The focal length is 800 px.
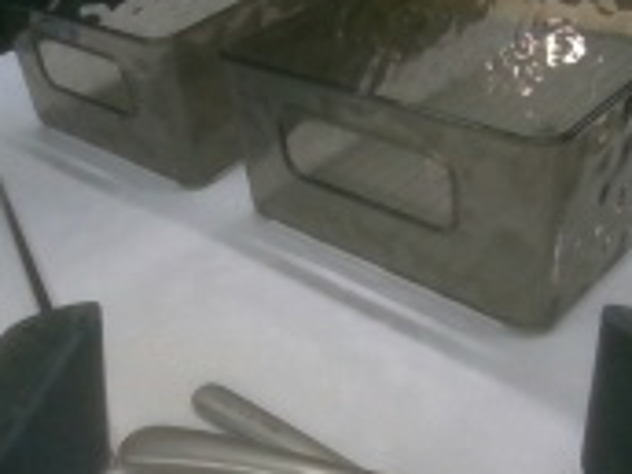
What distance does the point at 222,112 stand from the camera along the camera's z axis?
38.7 centimetres

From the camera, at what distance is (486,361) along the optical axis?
274mm

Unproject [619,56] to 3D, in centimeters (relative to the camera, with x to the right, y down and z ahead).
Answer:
(16.5, -9.7, 45.4)

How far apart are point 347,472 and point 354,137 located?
12.5cm

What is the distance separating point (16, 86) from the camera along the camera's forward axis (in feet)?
1.74

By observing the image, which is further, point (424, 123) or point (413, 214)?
point (413, 214)

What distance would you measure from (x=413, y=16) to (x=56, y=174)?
0.20 meters

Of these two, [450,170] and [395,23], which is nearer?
[450,170]

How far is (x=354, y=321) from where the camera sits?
0.30m

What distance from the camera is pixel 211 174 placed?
0.40m

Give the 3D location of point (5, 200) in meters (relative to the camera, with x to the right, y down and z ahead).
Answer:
(-0.160, -0.019, 0.405)

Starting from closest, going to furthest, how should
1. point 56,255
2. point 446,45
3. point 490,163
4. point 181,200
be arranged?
point 490,163
point 56,255
point 181,200
point 446,45

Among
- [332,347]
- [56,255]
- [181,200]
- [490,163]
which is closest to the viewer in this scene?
[490,163]

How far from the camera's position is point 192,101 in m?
0.37

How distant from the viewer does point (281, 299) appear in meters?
0.31

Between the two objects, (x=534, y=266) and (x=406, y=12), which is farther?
(x=406, y=12)

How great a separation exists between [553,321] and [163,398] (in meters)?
0.14

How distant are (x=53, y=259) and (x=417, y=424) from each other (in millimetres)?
190

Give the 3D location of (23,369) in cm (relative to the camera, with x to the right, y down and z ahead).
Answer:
(-3.0, 1.4, 8.0)

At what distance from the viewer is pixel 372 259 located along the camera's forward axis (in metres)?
0.32

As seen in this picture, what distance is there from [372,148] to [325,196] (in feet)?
0.10

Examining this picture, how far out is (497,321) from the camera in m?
0.29
